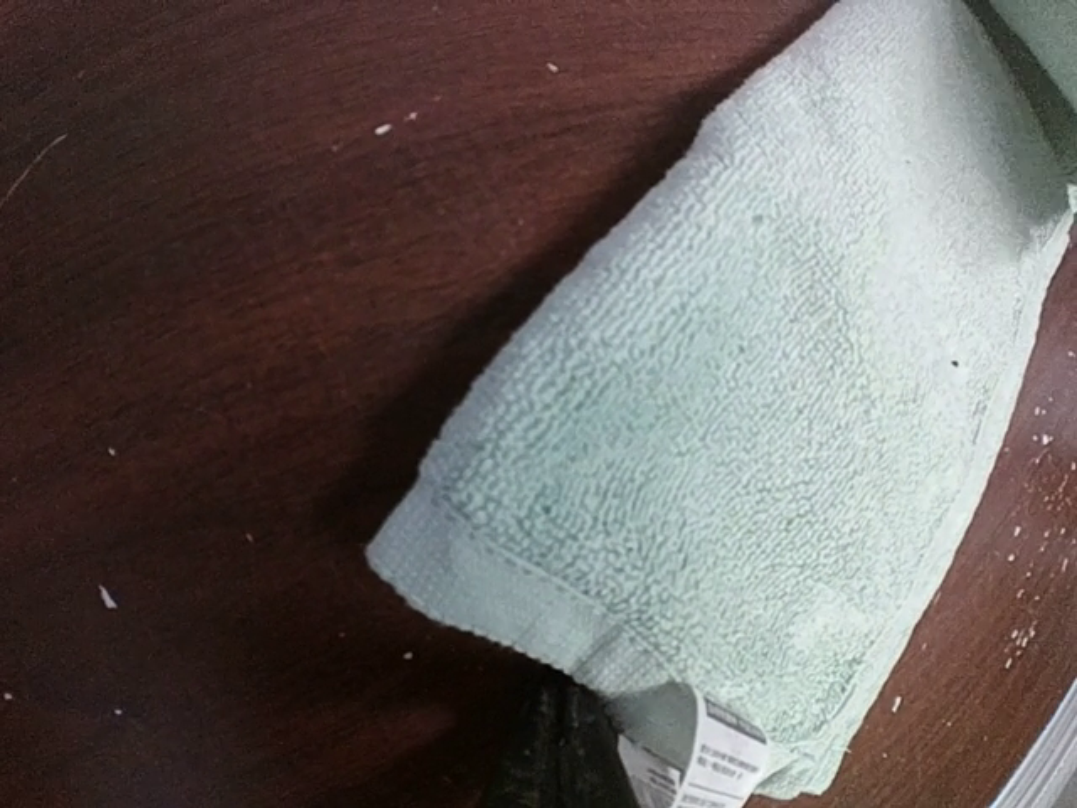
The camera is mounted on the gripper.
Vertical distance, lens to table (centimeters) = 9
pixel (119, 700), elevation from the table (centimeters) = 0
